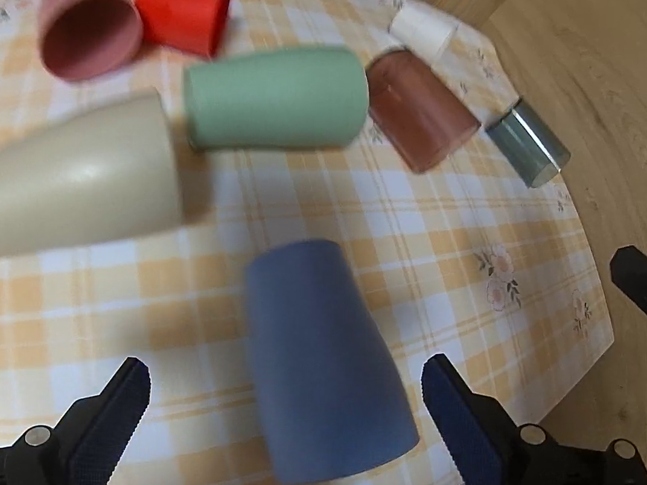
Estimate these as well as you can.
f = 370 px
The width of the blue cup at pixel x=331, y=398 is 6.2 centimetres.
Between the blue cup at pixel x=331, y=398 and the yellow checked cloth, the lens is nearest to the blue cup.
From where the picture was taken, the grey-green cup at pixel x=287, y=98 is about 19.9 centimetres away.
